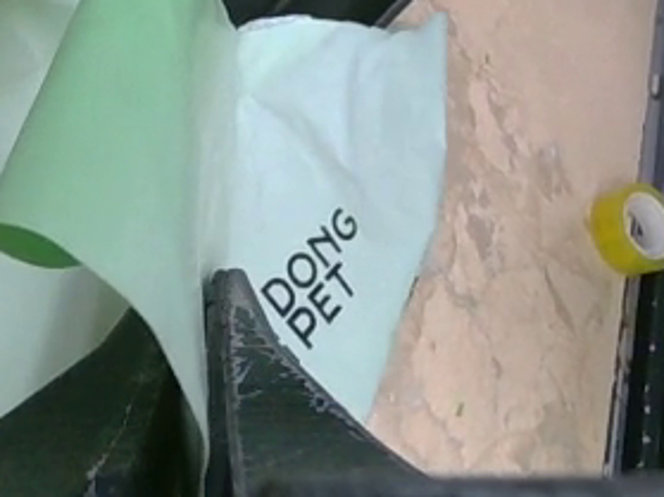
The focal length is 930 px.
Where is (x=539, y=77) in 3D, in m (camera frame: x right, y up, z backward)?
(0.113, 0.094, -0.512)

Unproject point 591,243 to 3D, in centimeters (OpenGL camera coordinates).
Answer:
(13.5, 0.4, -50.2)

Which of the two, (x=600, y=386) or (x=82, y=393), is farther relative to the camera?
(x=600, y=386)

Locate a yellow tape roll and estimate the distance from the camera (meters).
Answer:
(636, 227), 0.514 meters

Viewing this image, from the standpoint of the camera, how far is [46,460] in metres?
0.076

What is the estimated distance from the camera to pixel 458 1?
49.2cm

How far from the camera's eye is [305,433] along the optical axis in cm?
8.6

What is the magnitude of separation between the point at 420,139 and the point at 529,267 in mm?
279

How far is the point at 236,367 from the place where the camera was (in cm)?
10.3

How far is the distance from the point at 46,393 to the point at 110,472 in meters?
0.024

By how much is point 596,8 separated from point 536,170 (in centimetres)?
12.9

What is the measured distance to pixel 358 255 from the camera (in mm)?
186

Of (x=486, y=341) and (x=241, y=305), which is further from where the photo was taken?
(x=486, y=341)

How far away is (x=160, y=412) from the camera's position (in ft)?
0.311

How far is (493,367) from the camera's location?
1.465ft

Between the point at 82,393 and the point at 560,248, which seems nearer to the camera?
the point at 82,393

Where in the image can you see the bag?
(101,103)

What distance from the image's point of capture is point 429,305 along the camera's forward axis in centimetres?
43.4

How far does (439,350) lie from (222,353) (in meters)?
0.331
